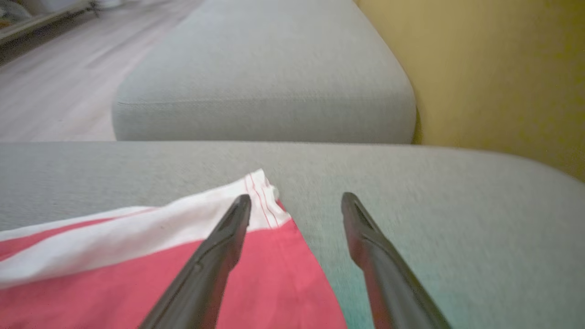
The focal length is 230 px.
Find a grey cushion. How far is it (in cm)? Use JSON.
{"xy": [271, 70], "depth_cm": 38.4}
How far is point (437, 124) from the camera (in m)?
0.383
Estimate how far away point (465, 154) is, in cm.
23.6
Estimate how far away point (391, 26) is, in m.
0.571
